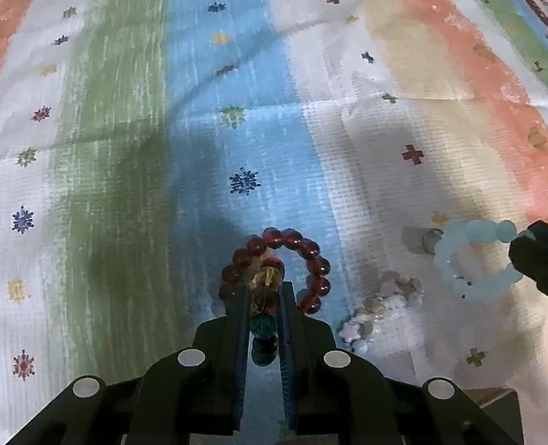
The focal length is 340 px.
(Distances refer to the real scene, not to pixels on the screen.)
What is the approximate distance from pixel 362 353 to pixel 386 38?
0.32m

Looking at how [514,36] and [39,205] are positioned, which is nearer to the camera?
[39,205]

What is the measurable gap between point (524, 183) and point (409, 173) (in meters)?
0.14

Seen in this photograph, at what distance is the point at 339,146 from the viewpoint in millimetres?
264

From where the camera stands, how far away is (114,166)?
24.6cm

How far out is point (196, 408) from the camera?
0.07m

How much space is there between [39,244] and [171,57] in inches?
8.32

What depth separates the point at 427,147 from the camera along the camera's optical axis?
0.885 feet

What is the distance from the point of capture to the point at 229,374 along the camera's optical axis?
0.251 ft

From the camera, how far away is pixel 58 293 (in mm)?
204

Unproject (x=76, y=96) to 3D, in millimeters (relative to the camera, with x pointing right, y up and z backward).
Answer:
(-190, 121, -270)

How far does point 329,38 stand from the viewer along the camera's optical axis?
0.31 metres

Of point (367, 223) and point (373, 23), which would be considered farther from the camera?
point (373, 23)

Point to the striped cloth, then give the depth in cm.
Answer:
[124,134], 25.8 cm

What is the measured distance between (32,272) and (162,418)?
217 millimetres

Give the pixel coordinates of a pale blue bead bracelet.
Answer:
[471,259]

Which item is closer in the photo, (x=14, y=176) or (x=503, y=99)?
(x=14, y=176)

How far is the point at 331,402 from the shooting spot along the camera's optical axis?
0.230 ft

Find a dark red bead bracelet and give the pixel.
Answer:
(290,264)

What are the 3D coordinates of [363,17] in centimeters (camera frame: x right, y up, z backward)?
(10.6, 23.6, -33.2)
